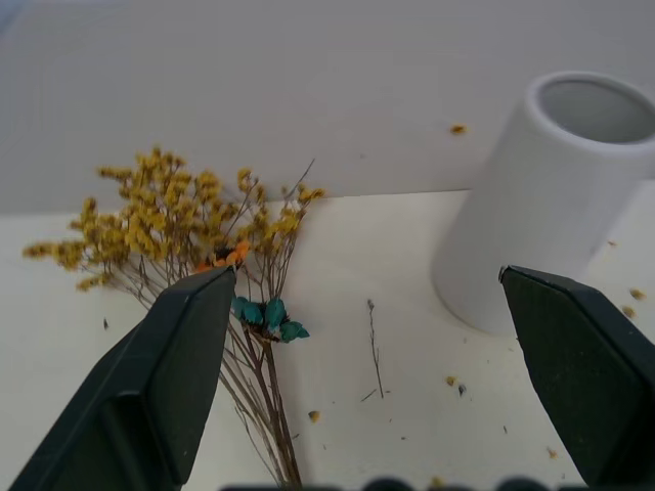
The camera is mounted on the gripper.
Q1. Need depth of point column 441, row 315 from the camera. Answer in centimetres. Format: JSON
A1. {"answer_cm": 27.1}

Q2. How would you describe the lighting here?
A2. Dim and soft, with muted colours.

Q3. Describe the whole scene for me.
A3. A bunch of dried flowers with yellow, orange and teal blooms is on the left, and a plain white cylindrical vase is on the right. Small petals and a thin twig are scattered between and around them. Two dark gripper fingers reach in from the lower left and lower right.

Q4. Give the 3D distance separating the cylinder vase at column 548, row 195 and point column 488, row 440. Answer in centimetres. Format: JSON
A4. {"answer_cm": 13.9}

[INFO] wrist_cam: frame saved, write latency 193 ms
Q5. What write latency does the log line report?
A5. The log line reports a write latency of 193 ms.

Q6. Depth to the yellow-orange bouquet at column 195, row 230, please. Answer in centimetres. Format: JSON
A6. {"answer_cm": 25.5}

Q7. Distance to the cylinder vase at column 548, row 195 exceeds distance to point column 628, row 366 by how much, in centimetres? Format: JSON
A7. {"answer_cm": 11.4}

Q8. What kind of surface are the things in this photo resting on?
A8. They are resting on a plain, pale, flat surface.

